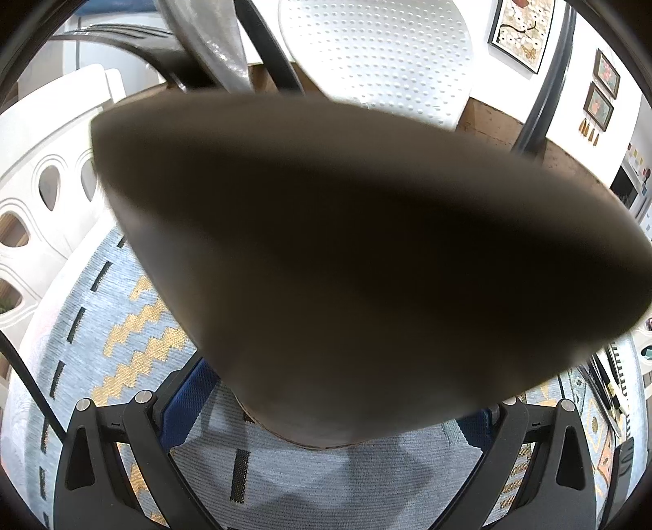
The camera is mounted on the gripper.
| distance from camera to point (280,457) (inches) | 3.8 |
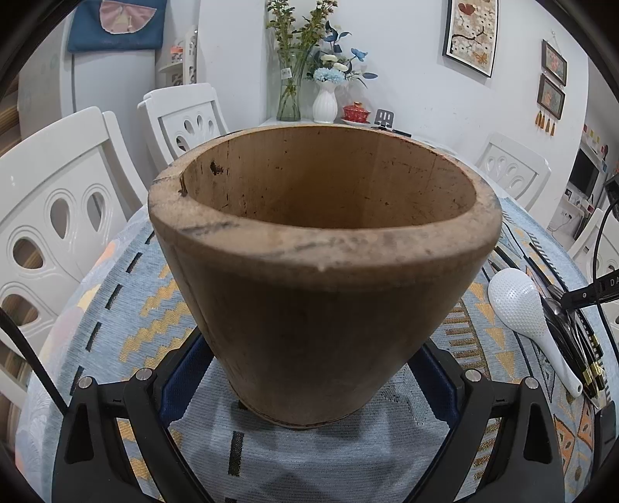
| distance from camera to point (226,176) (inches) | 2.9 |
